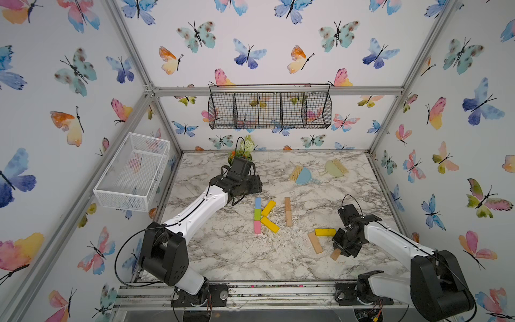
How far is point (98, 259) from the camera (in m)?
0.685
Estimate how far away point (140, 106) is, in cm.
86.5
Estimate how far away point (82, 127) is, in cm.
64.0
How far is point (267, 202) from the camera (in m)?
1.007
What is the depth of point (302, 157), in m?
1.217
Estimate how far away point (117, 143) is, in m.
0.711
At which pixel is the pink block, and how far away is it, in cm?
(257, 224), 93.1 cm
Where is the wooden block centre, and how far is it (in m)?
(317, 246), 0.867 m
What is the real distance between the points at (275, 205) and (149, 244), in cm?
63.8
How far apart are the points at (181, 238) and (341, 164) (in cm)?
97.6
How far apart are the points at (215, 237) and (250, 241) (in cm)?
15.7
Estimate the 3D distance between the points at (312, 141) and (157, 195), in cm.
91.9
